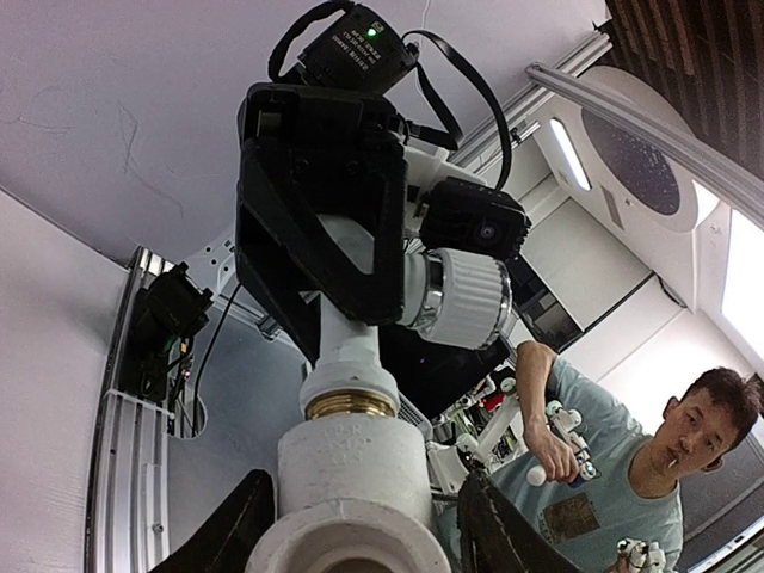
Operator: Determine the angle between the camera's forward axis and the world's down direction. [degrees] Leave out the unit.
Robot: 73
